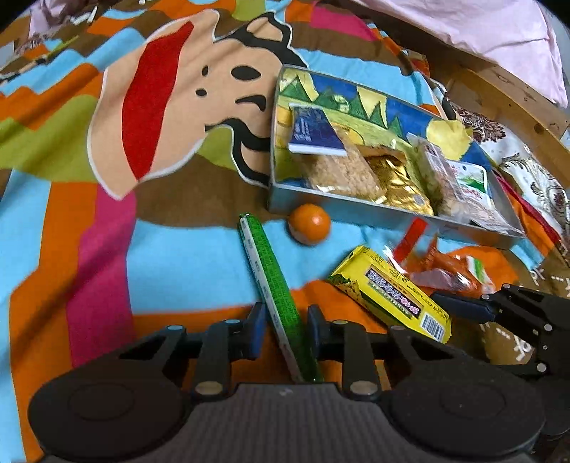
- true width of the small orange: 3.2 cm.
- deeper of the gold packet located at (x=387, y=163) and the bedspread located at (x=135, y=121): The gold packet.
